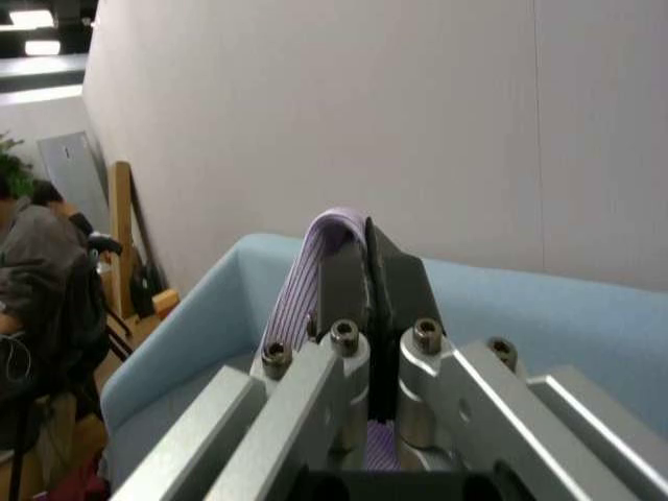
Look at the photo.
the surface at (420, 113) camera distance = 75.1 cm
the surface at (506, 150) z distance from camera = 63.4 cm
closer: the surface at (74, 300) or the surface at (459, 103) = the surface at (459, 103)
